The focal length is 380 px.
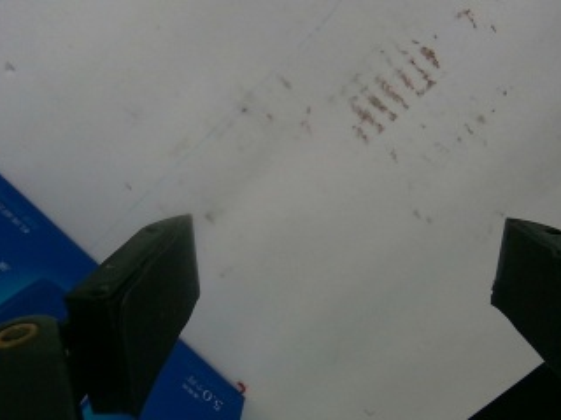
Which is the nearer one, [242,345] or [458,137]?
[458,137]

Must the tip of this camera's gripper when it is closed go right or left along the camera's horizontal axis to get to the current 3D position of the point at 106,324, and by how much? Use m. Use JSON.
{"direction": "left", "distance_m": 0.046}

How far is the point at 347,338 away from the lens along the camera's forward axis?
0.928 feet

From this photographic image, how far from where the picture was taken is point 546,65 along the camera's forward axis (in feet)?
0.78

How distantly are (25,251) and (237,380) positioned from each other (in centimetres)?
16.9

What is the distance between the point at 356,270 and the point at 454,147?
10.9 centimetres

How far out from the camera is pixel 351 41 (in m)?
0.24

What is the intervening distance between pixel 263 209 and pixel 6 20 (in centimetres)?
19.9

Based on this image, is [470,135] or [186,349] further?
[186,349]

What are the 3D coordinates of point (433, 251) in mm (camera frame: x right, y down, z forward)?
(110, 30, 266)

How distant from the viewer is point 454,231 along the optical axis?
263 millimetres

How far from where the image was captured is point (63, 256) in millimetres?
254

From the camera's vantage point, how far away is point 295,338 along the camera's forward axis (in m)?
0.28

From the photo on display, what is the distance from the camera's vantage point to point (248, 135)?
255 mm

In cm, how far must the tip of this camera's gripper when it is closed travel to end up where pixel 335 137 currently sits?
15.3

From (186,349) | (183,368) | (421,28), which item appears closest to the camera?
(421,28)

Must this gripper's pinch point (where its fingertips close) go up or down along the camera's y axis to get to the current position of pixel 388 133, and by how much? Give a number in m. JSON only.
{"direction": "up", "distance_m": 0.059}

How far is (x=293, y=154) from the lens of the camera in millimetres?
257

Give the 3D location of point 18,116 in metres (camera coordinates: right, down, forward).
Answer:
(-0.171, -0.061, 0.260)

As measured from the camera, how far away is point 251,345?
0.29 m

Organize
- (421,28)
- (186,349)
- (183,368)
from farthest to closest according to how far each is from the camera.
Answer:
(186,349) → (183,368) → (421,28)

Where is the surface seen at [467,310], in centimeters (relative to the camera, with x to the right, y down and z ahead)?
(14.0, 7.6, 27.5)

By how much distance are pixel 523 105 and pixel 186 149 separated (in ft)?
0.75

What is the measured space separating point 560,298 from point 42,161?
0.961 feet

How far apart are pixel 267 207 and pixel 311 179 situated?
0.04m

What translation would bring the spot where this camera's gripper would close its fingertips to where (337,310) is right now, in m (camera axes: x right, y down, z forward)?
(0.025, 0.067, 0.166)

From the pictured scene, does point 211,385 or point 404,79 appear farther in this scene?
point 211,385
